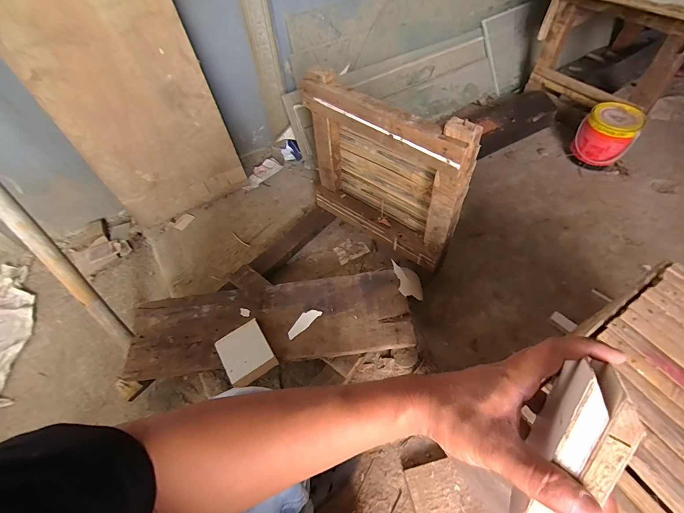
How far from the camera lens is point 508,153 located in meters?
1.230

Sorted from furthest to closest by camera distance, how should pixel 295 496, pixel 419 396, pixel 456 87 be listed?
pixel 456 87 → pixel 295 496 → pixel 419 396

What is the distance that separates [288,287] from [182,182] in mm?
535

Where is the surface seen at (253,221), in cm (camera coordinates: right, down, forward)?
(-28.7, -11.2, 106.3)

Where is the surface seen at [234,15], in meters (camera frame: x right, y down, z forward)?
(-0.333, -0.747, 1.017)

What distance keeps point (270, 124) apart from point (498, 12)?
1.107 meters

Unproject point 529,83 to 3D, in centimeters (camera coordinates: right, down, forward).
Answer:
(79.3, -73.0, 138.7)

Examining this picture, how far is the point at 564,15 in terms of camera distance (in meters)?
1.173

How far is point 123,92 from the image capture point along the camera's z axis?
0.844m

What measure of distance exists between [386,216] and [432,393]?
70.3cm

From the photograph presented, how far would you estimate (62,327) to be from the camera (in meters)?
0.901

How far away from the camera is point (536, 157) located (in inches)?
47.45

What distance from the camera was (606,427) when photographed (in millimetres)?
189

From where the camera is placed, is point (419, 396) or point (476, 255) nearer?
point (419, 396)

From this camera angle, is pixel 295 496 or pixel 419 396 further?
pixel 295 496

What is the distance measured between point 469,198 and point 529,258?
10.20 inches

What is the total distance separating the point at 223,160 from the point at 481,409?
3.548ft

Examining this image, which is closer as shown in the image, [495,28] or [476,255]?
[476,255]

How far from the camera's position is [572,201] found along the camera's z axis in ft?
3.474

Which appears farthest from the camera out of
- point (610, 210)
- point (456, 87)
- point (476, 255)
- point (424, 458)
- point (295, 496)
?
point (456, 87)

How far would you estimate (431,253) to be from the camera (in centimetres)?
83.5

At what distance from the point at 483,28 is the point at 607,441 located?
1.653 meters

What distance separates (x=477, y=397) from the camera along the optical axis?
23.5cm
